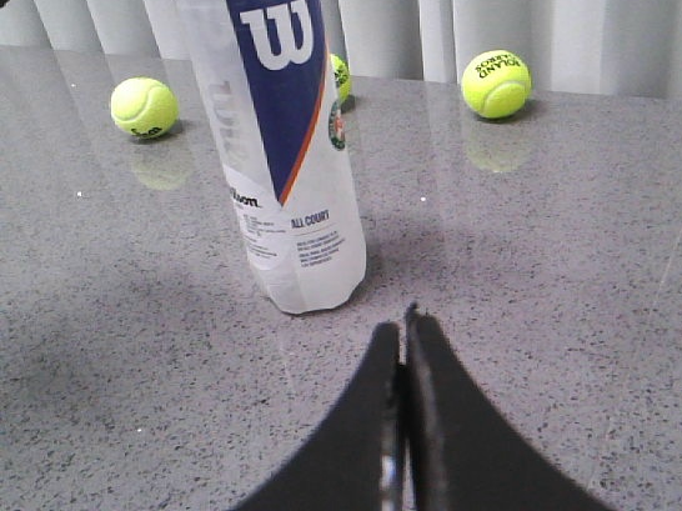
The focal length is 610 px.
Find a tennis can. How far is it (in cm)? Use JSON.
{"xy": [247, 5], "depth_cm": 28.5}
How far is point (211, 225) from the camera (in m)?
0.50
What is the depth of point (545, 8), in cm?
66.0
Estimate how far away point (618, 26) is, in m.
0.62
